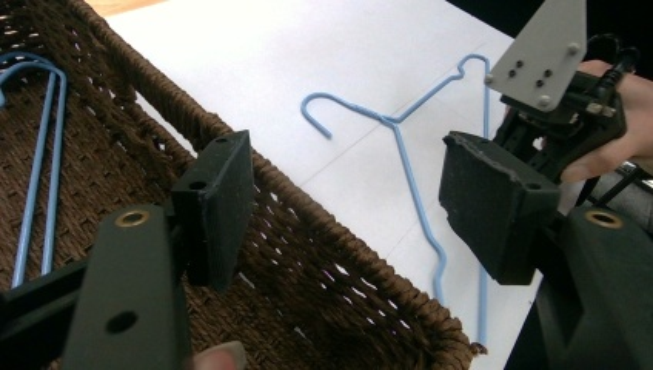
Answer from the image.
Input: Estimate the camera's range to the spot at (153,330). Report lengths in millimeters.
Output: 49 mm
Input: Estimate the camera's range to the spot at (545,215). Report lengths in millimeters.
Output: 76 mm
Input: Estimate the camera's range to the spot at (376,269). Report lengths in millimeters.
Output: 127 mm
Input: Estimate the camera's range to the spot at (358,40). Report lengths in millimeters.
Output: 433 mm
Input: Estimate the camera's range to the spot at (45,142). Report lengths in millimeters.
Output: 253 mm
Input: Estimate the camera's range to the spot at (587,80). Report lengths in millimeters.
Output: 206 mm
